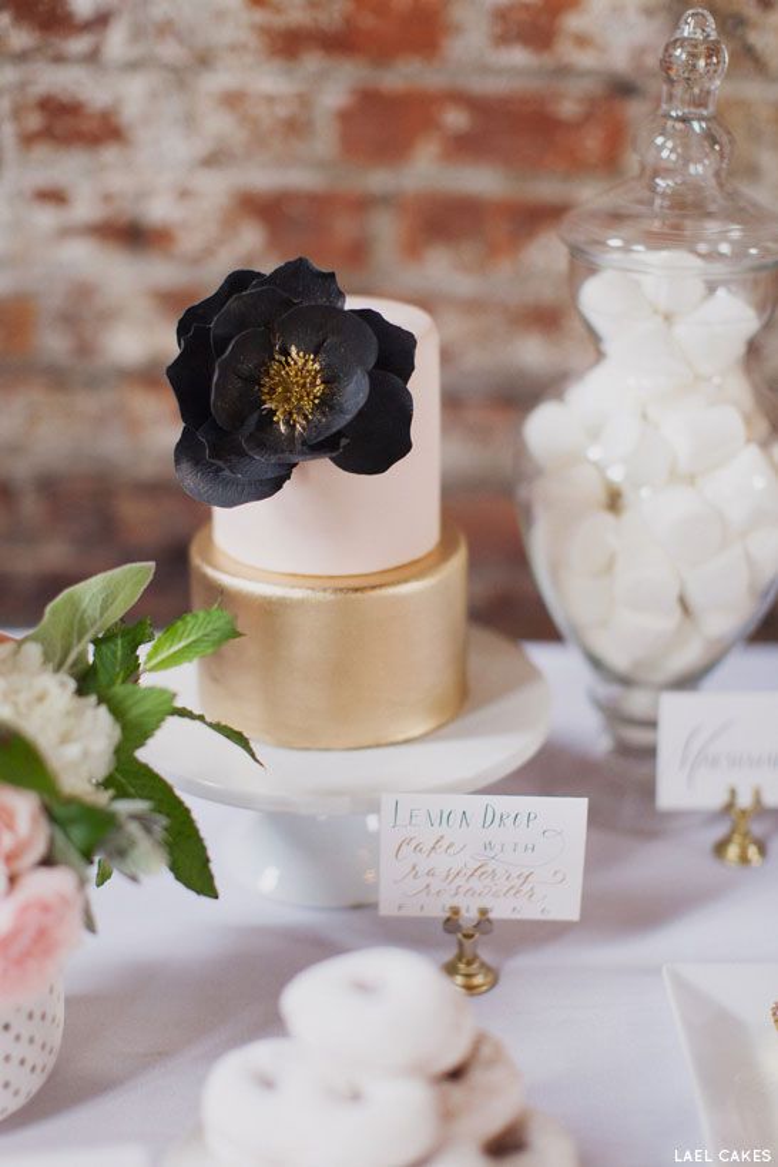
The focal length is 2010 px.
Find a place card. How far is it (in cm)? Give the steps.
Location: (482, 855)
Edge pixels: (381, 852), (583, 858)
Size in pixels = √((583 - 381)² + (858 - 852)²) = 202 px
Real size ≈ 9.5 cm
Distance = focal length × real size / size in pixels = 2010 × 9.5 / 202 = 94.5 cm
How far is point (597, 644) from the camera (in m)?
1.08
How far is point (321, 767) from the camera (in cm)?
96.6
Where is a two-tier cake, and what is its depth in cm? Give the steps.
Location: (322, 512)
Edge pixels: (284, 268), (356, 743)
Size in pixels = √((356 - 284)² + (743 - 268)²) = 480 px
Real size ≈ 23.1 cm
Distance = focal length × real size / size in pixels = 2010 × 23.1 / 480 = 96.7 cm
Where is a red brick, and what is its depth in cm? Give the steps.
Location: (486, 128)
Edge pixels: (341, 123), (626, 134)
Size in pixels = √((626 - 341)² + (134 - 123)²) = 285 px
Real size ≈ 18.2 cm
Distance = focal length × real size / size in pixels = 2010 × 18.2 / 285 = 128.4 cm
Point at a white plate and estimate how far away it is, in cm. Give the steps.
Location: (381, 768)
Edge pixels: (161, 771), (549, 717)
Size in pixels = √((549 - 161)² + (771 - 717)²) = 392 px
Real size ≈ 19.1 cm
Distance = focal length × real size / size in pixels = 2010 × 19.1 / 392 = 97.9 cm
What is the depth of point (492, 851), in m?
0.94
